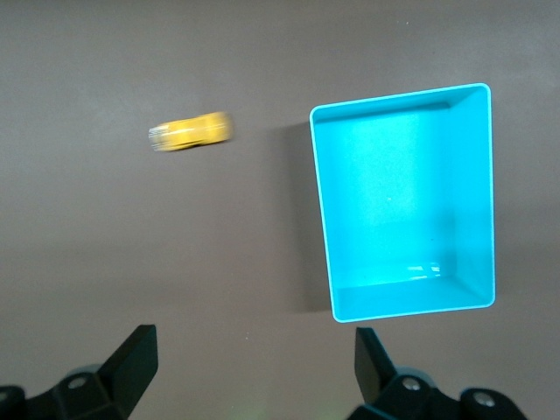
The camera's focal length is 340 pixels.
### The gripper's maximum opening is 19 millimeters. Is the car at pixel (x=191, y=133) too wide to go between the fingers?
yes

### Please say whether the empty bin at pixel (x=399, y=97) appears left or right of the car at pixel (x=191, y=133) in the photo.
right

